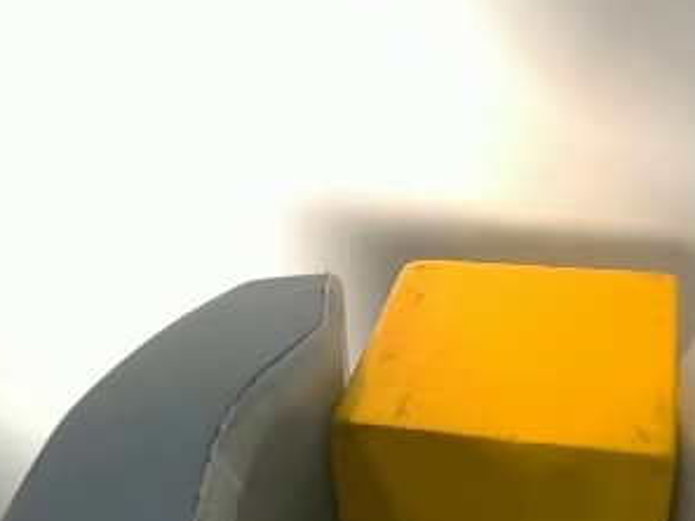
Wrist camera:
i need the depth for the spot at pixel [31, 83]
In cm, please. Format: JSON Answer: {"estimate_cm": 17.7}
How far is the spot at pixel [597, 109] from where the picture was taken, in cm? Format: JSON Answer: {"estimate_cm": 15.2}
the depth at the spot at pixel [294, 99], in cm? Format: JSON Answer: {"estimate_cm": 16.5}
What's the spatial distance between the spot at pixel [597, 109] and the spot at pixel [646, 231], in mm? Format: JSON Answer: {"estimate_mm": 24}
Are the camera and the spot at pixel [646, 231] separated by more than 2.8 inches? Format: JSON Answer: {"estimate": true}
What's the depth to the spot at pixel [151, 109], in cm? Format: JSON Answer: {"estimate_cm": 17.3}
